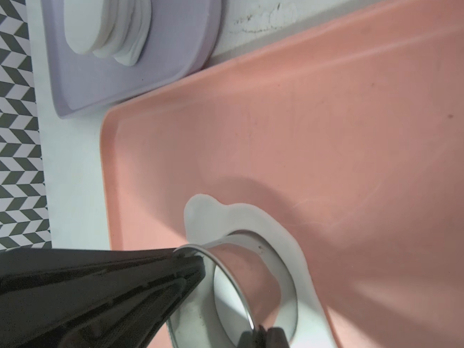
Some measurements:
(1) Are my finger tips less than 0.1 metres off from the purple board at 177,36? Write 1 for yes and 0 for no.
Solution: 0
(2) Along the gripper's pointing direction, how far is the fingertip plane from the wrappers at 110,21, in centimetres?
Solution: 11.5 centimetres
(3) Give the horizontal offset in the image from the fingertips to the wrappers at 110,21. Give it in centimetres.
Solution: left by 8.7 centimetres
